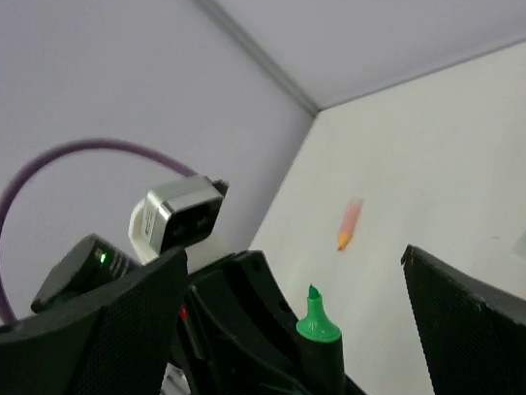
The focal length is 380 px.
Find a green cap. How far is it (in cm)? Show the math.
Location: (316, 327)
Edge pixels: (296, 328), (324, 312)
Size in pixels = sqrt((324 - 296)**2 + (328 - 312)**2) = 32 px
Real size ~ 1.8 cm
Distance from the camera = focal length * real size / size in pixels = 380 * 1.8 / 32 = 21.4 cm
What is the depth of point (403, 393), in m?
0.417
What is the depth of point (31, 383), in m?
0.064
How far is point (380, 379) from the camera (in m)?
0.446
